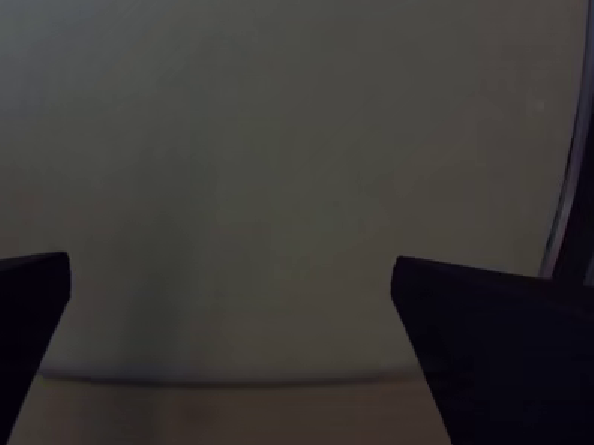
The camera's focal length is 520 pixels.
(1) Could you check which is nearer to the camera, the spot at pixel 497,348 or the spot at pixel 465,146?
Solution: The spot at pixel 497,348.
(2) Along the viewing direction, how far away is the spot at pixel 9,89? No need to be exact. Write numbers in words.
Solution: Four hundred thirty-one millimetres.
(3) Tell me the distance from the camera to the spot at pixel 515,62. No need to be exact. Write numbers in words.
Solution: Four hundred sixty-two millimetres.
